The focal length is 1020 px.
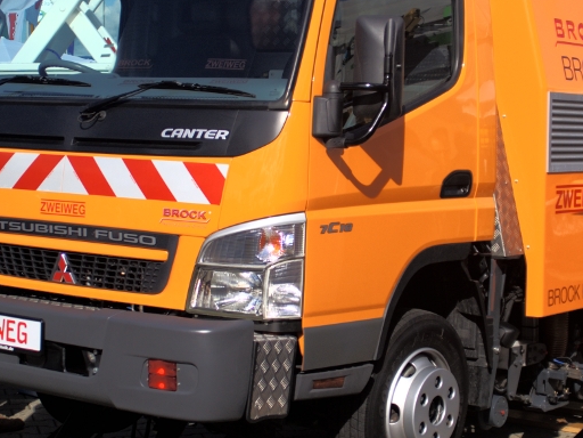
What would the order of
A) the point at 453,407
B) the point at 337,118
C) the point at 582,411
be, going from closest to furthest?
the point at 337,118, the point at 453,407, the point at 582,411

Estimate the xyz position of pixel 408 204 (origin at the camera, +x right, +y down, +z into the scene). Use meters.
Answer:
(0.52, -0.06, 4.50)

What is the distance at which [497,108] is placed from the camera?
5123 millimetres

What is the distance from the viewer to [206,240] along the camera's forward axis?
3905 mm

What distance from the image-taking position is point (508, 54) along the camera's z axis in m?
5.16

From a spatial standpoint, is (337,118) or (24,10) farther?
(24,10)

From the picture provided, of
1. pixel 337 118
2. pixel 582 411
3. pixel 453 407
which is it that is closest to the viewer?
pixel 337 118

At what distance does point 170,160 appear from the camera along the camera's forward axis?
400cm

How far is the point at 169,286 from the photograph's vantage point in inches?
156

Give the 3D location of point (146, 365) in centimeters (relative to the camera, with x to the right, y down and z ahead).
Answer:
(-53, 54, 378)

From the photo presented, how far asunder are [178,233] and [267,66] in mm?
756

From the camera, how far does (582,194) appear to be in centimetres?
542

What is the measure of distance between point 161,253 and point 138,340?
0.39 m

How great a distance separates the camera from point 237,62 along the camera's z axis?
13.7ft

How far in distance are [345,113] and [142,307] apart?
44.3 inches

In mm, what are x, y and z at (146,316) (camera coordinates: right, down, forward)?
(-546, 366, 3849)

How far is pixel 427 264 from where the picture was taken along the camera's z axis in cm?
471

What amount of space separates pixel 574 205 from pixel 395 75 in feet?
5.74

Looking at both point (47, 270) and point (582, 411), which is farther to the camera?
point (582, 411)

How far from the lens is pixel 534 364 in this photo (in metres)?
5.82

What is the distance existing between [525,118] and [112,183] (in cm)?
218

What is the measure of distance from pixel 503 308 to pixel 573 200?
68 cm

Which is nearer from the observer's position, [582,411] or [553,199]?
[553,199]
